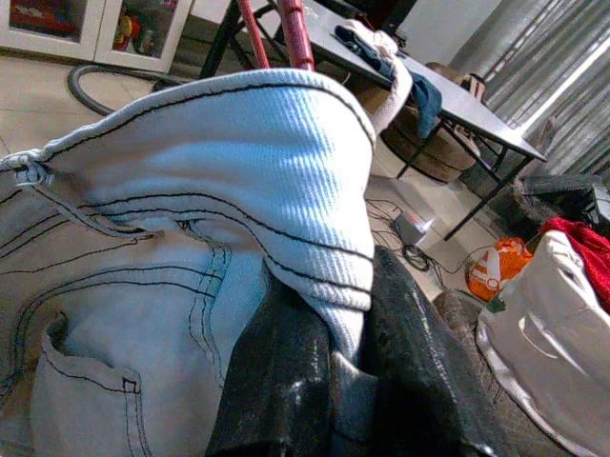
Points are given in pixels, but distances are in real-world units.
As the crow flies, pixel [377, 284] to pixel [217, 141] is 4.0cm.
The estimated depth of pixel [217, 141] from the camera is 7.2cm.
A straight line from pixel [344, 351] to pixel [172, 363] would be 7.3cm long.
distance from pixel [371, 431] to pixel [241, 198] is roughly 4.5cm
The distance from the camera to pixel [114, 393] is 12.8cm.
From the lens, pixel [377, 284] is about 7.0cm away.
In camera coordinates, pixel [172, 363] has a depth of 11.5cm.
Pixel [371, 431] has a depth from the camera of 6.1cm.
